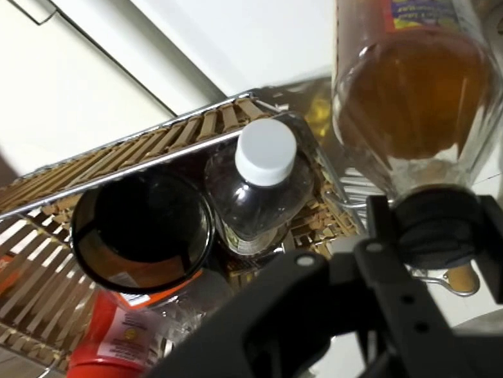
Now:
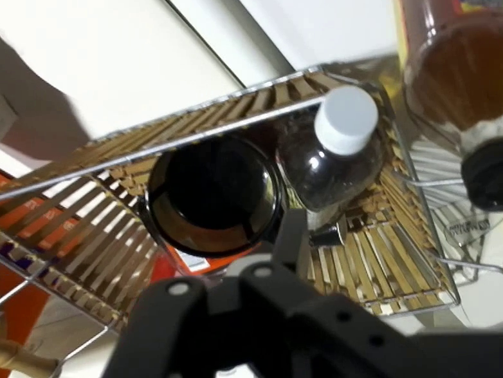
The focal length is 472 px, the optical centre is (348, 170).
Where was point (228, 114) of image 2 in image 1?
[155, 146]
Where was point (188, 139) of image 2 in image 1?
[109, 177]
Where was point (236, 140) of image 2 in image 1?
[163, 173]
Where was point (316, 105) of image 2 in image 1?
[236, 139]
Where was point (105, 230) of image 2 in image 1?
[43, 265]
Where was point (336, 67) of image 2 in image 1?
[267, 91]
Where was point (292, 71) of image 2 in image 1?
[223, 97]
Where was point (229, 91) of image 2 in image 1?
[160, 120]
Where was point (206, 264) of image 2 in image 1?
[145, 297]
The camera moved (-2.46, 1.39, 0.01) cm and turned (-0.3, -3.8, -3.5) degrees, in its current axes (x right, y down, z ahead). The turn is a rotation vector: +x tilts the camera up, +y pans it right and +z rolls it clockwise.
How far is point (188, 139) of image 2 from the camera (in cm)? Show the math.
Same point in image 1: (109, 177)
Lens distortion: small
With the camera's turn undone = (109, 177) rotated by (0.3, 3.8, 3.5) degrees = (147, 161)
Parallax in x = 147 - 188 = -41 px
Pixels from centre = 147 - 348 = -201 px
Depth = (focal length * move right - pixels from centre * move ahead) / parallax = (472 * (-2.46) - (-201) * 0.01) / (-41) = (-1161.12 - (-2.01)) / (-41) = -1159.11 / (-41) = 28.3 cm
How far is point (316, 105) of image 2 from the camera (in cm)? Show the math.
Same point in image 1: (236, 139)
Lens distortion: small
With the camera's turn undone = (236, 139) rotated by (0.3, 3.8, 3.5) degrees = (271, 131)
Parallax in x = 271 - 316 = -45 px
Pixels from centre = 271 - 348 = -77 px
Depth = (focal length * move right - pixels from centre * move ahead) / parallax = (472 * (-2.46) - (-77) * 0.01) / (-45) = (-1161.12 - (-0.77)) / (-45) = -1160.35 / (-45) = 25.8 cm
